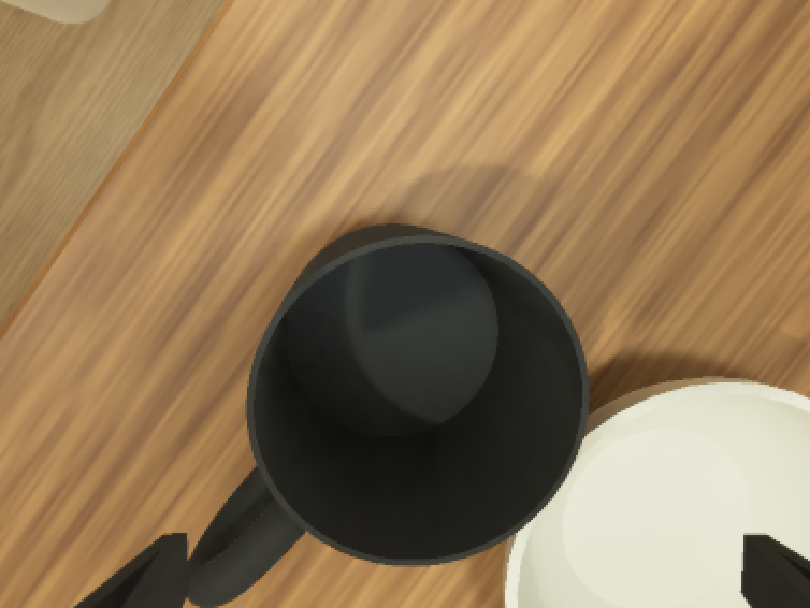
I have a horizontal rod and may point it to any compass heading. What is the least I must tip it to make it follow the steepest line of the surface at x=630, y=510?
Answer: 0°
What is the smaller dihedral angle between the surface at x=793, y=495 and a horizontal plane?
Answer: 46°
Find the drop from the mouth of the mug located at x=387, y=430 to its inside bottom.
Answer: 6 cm
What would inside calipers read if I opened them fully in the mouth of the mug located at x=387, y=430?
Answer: 7 cm
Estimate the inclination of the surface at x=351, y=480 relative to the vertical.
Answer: 5°
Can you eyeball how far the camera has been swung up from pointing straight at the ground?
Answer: 14°
